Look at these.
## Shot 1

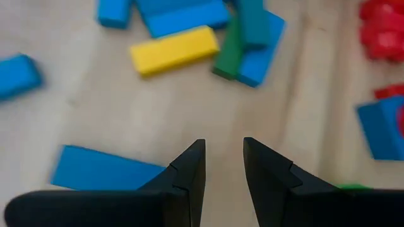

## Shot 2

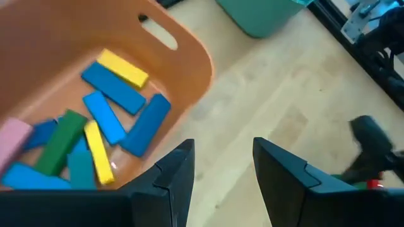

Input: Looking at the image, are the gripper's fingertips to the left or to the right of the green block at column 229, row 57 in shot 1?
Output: left
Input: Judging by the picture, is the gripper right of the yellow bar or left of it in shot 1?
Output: right
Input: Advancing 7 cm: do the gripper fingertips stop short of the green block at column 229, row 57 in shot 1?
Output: yes
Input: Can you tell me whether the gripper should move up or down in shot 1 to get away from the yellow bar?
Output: down
